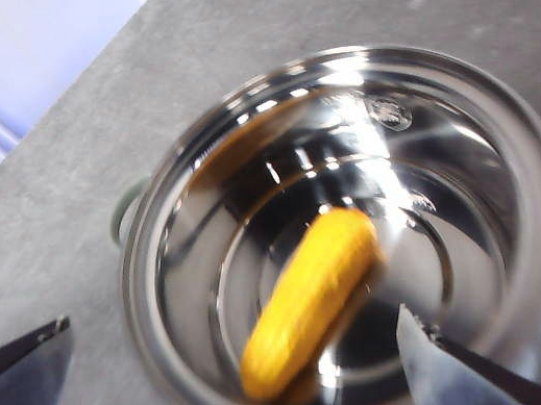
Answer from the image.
Distance from the claw tips to the corn is estimated at 15.0 centimeters.
